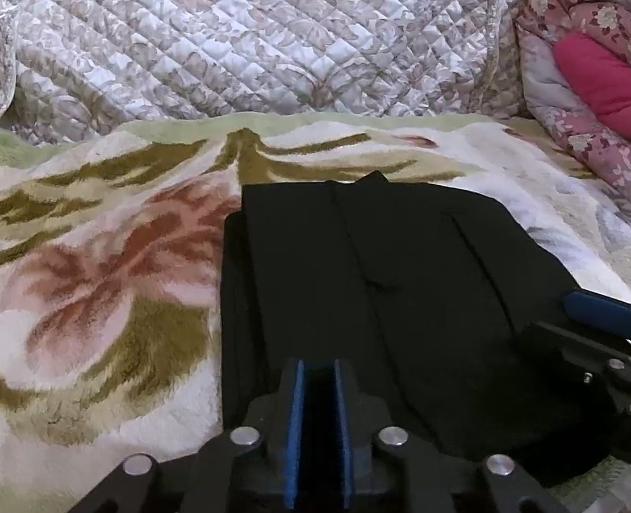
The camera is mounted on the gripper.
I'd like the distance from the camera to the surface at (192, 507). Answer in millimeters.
Around 48 mm
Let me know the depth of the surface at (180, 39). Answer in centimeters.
Around 38 cm
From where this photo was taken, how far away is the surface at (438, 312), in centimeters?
Around 15 cm
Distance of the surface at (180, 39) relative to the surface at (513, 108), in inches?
Around 22 in
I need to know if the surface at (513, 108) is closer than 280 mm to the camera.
Nope
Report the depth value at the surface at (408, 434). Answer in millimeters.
Around 73 mm
